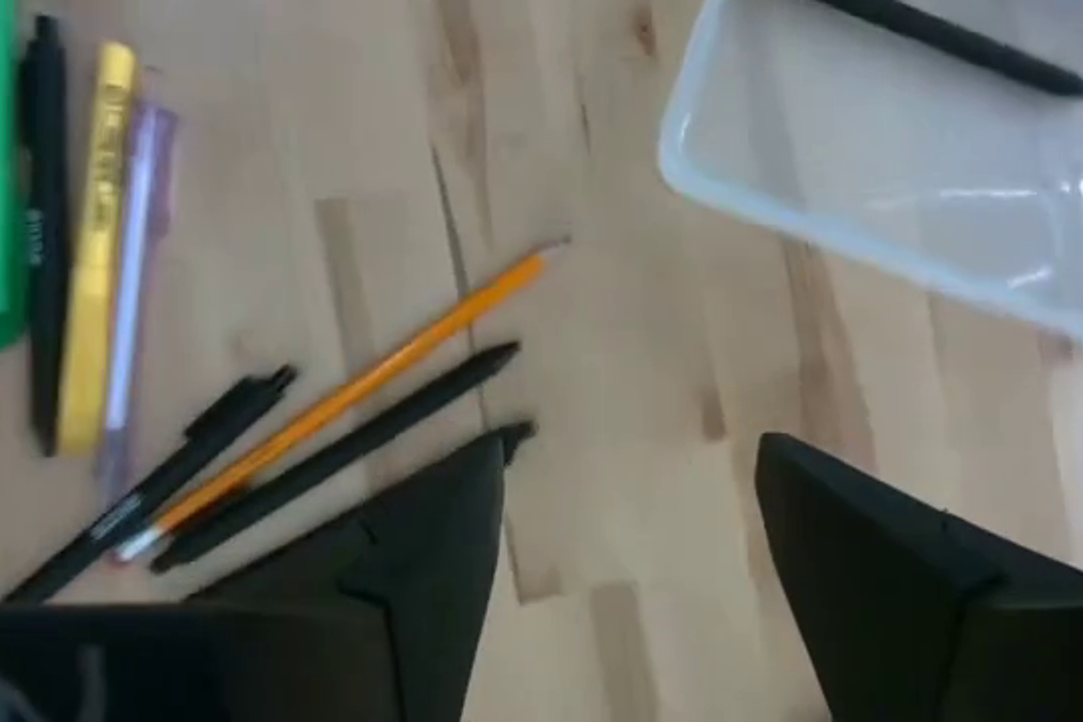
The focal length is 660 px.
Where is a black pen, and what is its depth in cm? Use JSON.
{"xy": [247, 402], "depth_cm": 22.6}
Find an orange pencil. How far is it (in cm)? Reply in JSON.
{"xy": [518, 277], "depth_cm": 23.7}
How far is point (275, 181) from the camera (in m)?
0.24
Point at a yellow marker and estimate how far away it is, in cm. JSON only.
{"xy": [87, 359], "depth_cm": 22.1}
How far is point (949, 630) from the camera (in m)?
0.06
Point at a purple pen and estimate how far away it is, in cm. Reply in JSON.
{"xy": [153, 119], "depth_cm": 22.5}
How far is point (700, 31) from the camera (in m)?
0.25
